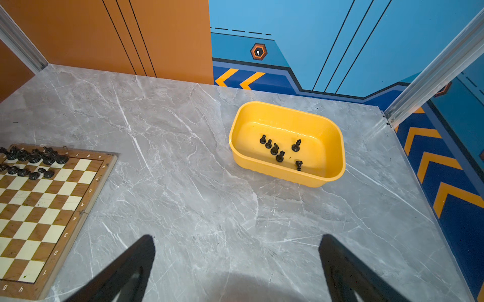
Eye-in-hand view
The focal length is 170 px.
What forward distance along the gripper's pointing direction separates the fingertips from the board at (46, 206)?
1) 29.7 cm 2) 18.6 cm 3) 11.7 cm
2
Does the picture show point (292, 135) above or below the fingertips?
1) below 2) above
2
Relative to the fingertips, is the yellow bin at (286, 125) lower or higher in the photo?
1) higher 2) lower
1
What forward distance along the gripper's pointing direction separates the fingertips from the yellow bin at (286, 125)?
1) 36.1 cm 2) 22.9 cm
1
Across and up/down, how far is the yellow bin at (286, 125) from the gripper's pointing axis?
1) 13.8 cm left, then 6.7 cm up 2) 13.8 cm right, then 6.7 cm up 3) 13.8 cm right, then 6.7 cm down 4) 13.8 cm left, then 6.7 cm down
3
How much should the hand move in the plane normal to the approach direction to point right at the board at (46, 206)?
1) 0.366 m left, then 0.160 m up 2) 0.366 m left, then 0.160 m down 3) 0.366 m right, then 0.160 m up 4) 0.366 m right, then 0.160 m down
2
